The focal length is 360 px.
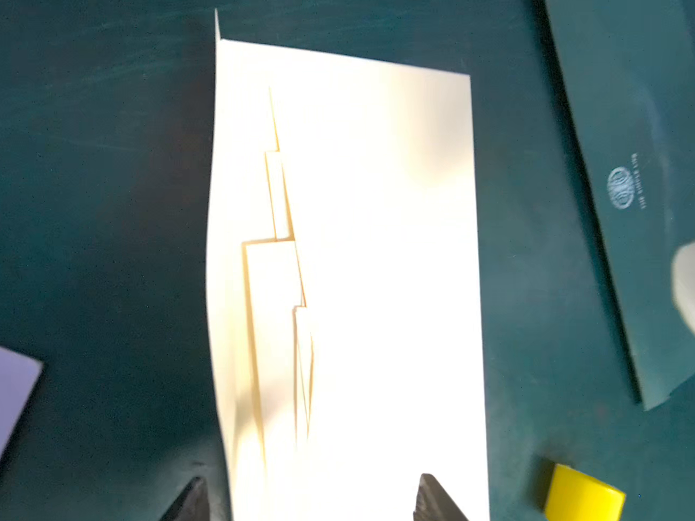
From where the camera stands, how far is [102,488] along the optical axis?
0.112 metres

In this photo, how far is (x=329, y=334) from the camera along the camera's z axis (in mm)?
142

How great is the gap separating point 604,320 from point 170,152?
0.221 meters

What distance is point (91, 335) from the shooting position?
0.113m

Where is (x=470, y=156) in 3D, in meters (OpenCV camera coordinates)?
(0.055, -0.043, 0.172)

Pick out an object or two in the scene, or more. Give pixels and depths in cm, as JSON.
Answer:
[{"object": "loose yellow cap", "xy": [582, 505], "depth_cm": 17.3}, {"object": "dark green envelope", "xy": [639, 150], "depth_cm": 21.4}]

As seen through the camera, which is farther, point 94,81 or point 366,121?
point 366,121

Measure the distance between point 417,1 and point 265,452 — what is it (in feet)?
0.616

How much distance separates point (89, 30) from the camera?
0.116m

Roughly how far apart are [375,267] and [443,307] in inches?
1.45

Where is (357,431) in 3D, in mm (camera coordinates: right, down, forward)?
(3, 65, 145)

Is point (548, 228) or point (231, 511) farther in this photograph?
point (548, 228)

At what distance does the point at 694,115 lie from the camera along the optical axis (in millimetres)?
233

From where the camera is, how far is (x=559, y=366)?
0.188 m

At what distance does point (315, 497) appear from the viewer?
5.41 inches

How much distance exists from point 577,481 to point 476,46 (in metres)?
0.195

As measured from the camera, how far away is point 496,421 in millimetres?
173

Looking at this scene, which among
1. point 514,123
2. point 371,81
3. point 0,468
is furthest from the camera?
point 514,123
